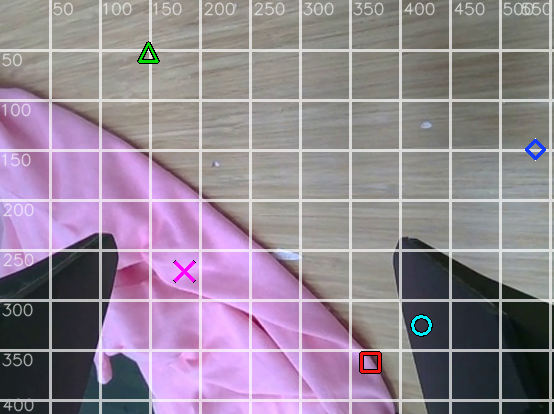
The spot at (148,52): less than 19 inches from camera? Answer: yes
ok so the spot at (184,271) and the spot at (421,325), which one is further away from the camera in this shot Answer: spot at (184,271)
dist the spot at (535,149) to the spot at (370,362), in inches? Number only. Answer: 5.3
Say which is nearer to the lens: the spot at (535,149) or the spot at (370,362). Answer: spot at (535,149)
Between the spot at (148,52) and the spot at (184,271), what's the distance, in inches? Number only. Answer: 4.9
